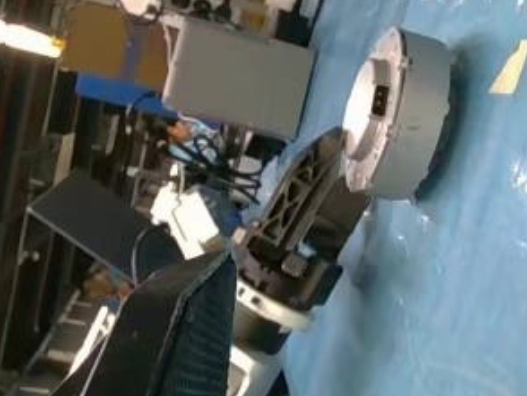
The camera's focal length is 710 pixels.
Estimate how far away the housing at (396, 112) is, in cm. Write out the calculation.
Real size ≈ 8.4 cm
Endpoints: (371, 198), (420, 34)
Size in pixels = √((420 - 371)² + (198 - 34)²) = 171 px
Distance = focal length × real size / size in pixels = 710 × 8.4 / 171 = 34.9 cm
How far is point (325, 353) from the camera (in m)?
0.52
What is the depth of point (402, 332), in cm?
36.7
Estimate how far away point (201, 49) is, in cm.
84.7
